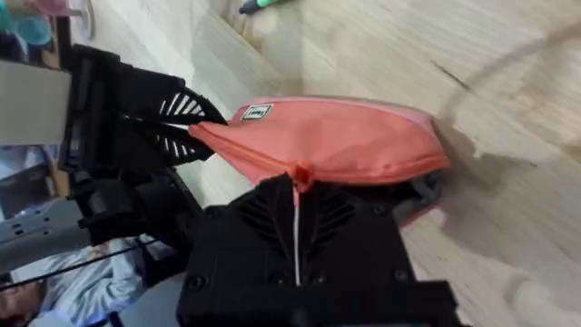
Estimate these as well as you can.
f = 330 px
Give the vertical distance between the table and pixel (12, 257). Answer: About 23.4 cm.
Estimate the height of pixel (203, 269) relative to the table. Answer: About 19.4 cm.
